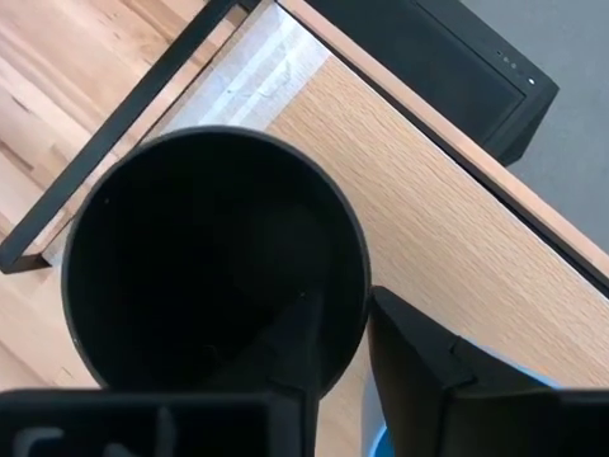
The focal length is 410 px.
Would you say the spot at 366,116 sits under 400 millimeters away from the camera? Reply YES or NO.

YES

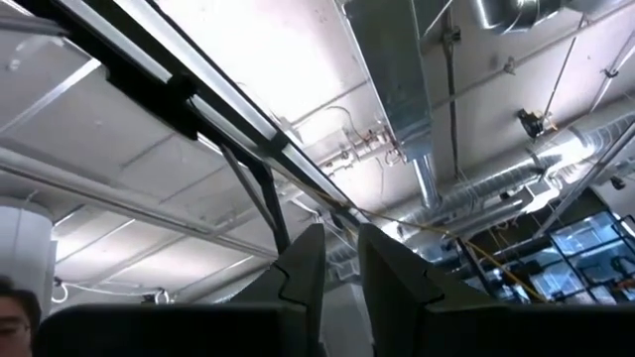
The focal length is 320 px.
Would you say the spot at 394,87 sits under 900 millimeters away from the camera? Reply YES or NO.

NO

